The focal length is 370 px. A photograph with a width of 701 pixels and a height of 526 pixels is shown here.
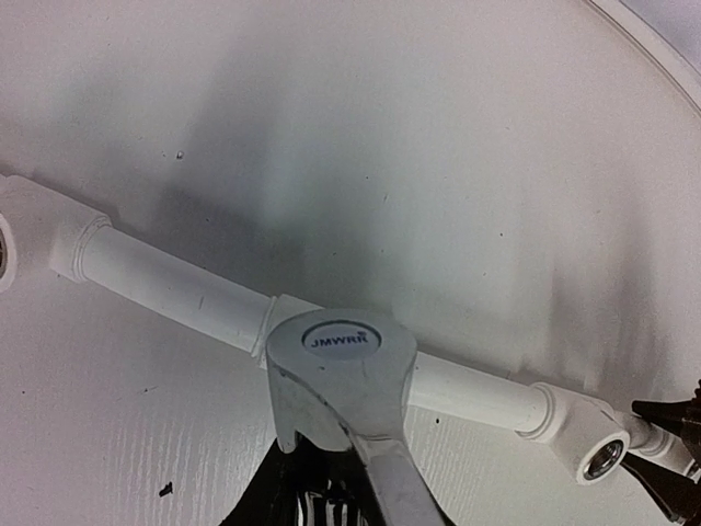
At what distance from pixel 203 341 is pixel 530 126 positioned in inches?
9.51

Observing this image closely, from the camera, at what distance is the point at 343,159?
0.627ft

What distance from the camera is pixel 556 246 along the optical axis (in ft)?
0.70

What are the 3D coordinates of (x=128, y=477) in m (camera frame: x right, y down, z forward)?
(-0.108, 0.112, 0.145)

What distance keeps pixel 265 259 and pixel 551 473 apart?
229 mm

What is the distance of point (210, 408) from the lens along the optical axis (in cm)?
16.0

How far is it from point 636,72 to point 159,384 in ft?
1.62

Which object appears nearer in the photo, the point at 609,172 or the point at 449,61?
the point at 449,61

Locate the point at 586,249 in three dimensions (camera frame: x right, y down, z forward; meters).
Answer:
(0.171, -0.005, 0.221)

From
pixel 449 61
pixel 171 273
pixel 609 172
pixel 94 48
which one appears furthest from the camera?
pixel 609 172

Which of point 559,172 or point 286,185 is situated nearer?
point 286,185

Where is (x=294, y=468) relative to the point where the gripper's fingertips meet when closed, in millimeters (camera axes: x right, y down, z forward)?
(-10, -7, -23)

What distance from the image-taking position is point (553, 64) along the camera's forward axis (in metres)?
0.24

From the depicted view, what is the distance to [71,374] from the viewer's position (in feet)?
0.48

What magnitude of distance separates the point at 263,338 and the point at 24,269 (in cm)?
10.3

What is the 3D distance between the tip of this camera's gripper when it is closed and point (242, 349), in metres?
0.07

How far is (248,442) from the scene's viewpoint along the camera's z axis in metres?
0.16

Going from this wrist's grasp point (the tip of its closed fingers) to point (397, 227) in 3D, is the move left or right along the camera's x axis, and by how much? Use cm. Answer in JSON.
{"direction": "right", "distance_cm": 2.9}

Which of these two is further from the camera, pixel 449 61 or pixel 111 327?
pixel 449 61

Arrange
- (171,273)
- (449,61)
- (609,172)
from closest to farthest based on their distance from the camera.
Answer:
1. (171,273)
2. (449,61)
3. (609,172)

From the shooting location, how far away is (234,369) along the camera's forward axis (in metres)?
0.17

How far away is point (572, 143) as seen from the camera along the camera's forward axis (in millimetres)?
232

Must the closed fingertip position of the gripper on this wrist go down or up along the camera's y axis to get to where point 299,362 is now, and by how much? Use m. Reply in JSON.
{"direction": "up", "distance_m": 0.027}

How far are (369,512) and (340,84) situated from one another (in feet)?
0.66

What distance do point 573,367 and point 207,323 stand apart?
22.2cm

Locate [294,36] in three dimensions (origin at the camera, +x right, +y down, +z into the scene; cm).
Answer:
(-2.8, -13.2, 19.6)

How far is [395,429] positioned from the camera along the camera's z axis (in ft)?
0.23
